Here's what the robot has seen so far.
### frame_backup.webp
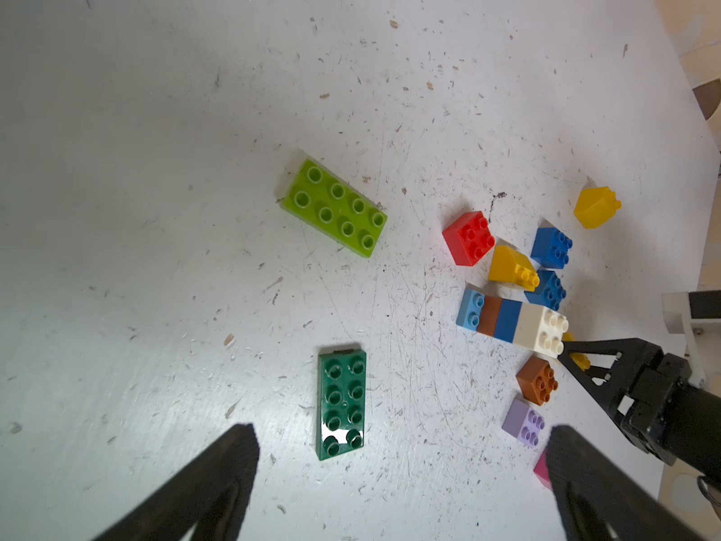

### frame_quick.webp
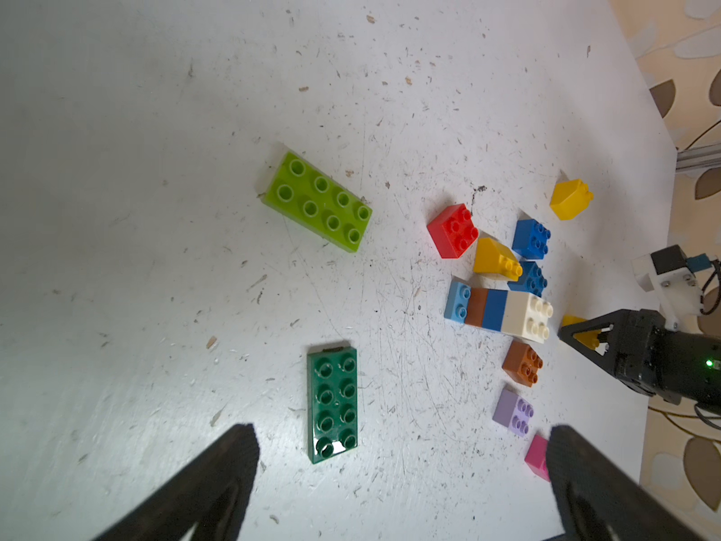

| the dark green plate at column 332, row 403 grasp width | 34 mm |
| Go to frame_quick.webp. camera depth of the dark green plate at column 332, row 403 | 194 mm |
